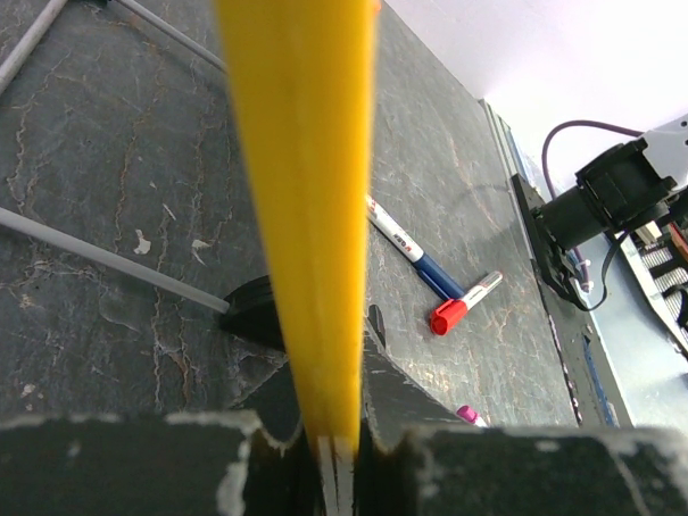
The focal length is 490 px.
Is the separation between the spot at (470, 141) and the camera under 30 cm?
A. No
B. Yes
A
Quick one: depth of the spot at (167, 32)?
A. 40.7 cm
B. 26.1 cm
B
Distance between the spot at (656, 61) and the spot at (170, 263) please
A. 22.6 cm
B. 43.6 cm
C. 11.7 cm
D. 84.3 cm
D
